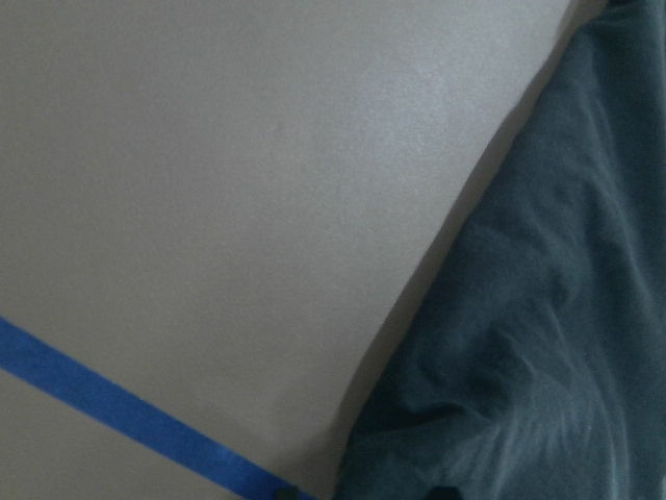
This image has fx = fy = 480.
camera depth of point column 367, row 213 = 17 cm
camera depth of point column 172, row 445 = 14 cm
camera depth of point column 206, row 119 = 14 cm
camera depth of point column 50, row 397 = 12 cm
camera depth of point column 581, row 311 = 22 cm
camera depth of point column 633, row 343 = 23 cm
